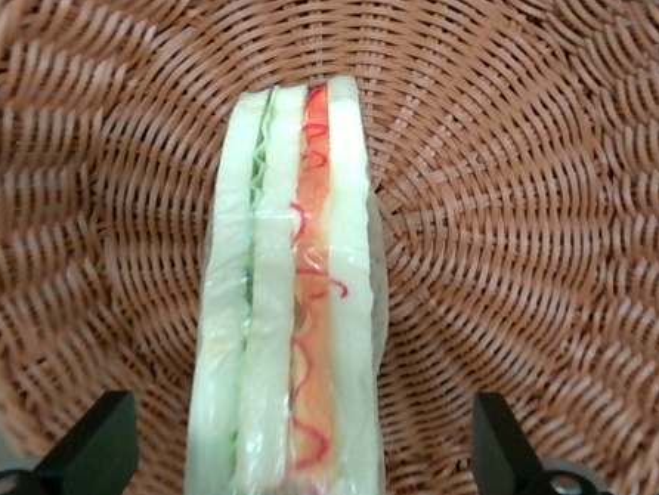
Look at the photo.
[request] Give the horizontal direction the reddish-brown wicker basket seen at column 569, row 151 has to move in to be centred in the image.
1) right 2) left
[reply] 2) left
[request] Given that the reddish-brown wicker basket seen at column 569, row 151 won't move, must the sandwich seen at column 288, row 328 go left or right to reach it?
1) right 2) left
[reply] 1) right
[request] Is the reddish-brown wicker basket seen at column 569, row 151 down or up from the sandwich seen at column 288, row 328, going by the image?
1) up 2) down
[reply] 1) up
[request] Measured from the camera, is the reddish-brown wicker basket seen at column 569, row 151 closer or farther than the sandwich seen at column 288, row 328?
1) closer 2) farther
[reply] 2) farther
